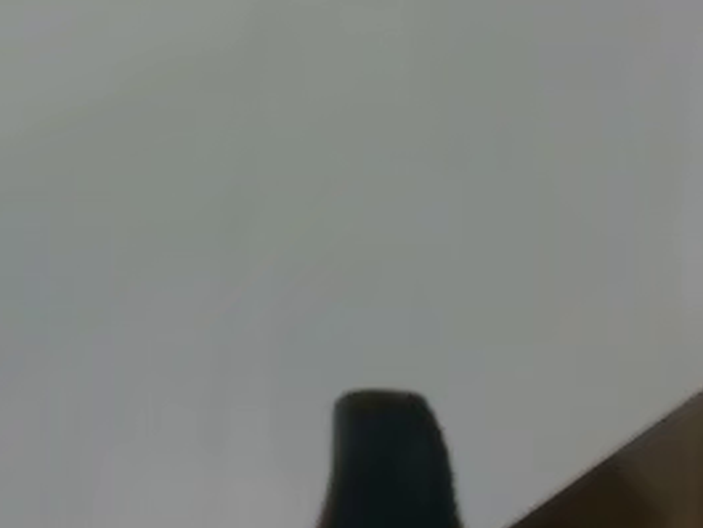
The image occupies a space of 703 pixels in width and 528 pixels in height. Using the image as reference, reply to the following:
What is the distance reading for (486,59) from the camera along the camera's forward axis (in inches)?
19.63

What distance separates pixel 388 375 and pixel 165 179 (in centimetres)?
8.7

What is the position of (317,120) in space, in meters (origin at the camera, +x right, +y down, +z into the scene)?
(-0.010, -0.043, 0.487)

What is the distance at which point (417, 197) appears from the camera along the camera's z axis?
0.48 meters

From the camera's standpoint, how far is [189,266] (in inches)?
18.54

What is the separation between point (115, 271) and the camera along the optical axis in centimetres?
46.9

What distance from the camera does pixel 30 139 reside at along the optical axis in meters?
0.48

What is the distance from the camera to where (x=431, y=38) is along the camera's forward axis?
0.50m

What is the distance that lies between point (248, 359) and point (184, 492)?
41mm

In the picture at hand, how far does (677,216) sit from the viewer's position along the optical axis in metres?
0.49

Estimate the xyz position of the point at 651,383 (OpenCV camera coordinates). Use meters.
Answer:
(0.085, 0.034, 0.476)

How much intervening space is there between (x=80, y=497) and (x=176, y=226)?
82 millimetres

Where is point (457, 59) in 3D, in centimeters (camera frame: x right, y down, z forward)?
(3.2, -6.3, 49.8)

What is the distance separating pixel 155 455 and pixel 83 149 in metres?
0.09

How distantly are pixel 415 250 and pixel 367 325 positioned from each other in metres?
0.03

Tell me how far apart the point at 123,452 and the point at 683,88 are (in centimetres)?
20.1

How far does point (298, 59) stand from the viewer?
492mm

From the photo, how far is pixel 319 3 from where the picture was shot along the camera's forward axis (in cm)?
49.8
